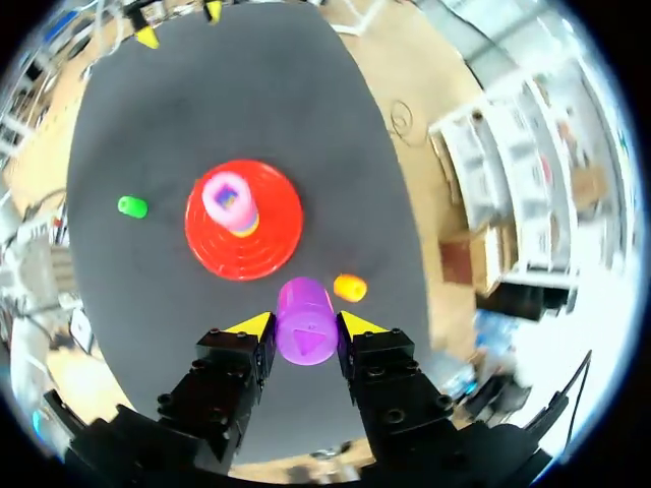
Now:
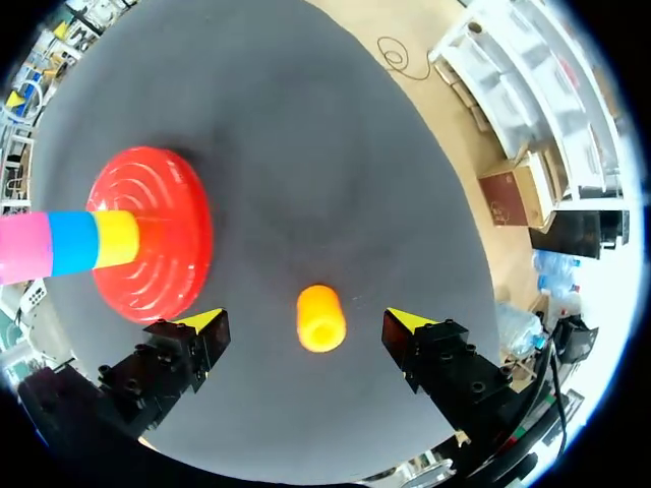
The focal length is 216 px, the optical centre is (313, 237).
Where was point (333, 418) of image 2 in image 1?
[328, 371]
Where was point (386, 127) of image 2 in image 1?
[394, 209]
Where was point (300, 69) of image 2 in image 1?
[365, 162]
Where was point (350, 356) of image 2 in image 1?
hidden
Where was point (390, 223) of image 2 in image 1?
[385, 255]
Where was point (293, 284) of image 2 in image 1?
[336, 274]
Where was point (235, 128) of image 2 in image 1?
[326, 185]
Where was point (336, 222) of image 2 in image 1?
[362, 248]
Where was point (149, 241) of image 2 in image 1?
[266, 229]
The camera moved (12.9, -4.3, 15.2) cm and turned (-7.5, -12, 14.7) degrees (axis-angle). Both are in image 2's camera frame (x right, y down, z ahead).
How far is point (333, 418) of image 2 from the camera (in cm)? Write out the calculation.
In image 1: (328, 371)
Lens distortion: too large to triangulate
Depth by eye: about 18.8 cm
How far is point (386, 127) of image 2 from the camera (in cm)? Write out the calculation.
In image 1: (394, 209)
Lens distortion: too large to triangulate
Depth by eye: about 16.4 cm
